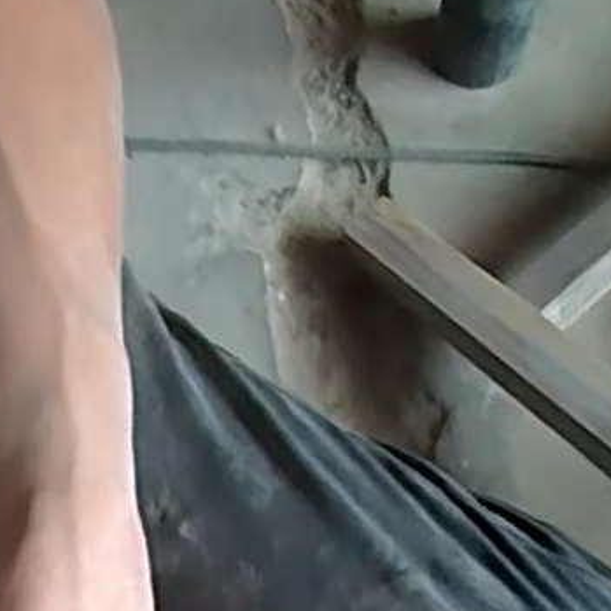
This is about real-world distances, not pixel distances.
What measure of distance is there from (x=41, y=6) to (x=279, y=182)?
1.749 ft

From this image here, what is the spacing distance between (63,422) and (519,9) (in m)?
0.597

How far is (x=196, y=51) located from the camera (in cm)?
86.9

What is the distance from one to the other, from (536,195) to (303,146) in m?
0.174

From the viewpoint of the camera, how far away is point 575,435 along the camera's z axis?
64.9 cm

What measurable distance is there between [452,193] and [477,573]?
554 mm

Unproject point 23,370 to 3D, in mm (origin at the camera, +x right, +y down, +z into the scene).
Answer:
(-61, 14, 249)

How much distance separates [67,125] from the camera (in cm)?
28.1

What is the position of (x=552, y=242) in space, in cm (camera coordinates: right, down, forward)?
(16.6, -4.3, 75.1)

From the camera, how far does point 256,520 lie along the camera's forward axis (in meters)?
0.298

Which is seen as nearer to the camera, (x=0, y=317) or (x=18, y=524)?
(x=18, y=524)

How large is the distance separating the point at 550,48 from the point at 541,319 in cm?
27.4

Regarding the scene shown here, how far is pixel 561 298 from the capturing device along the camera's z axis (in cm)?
70.2

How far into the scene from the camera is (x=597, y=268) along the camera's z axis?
714mm

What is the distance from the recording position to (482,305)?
2.324 ft

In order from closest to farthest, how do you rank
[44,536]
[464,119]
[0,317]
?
[44,536] → [0,317] → [464,119]

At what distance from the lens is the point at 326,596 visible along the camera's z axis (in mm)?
282

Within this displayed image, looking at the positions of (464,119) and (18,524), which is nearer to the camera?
(18,524)

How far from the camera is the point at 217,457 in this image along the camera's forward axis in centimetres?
31.2

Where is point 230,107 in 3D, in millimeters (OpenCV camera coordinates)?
(-57, -151, 849)

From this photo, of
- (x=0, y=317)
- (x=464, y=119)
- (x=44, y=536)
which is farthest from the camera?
(x=464, y=119)
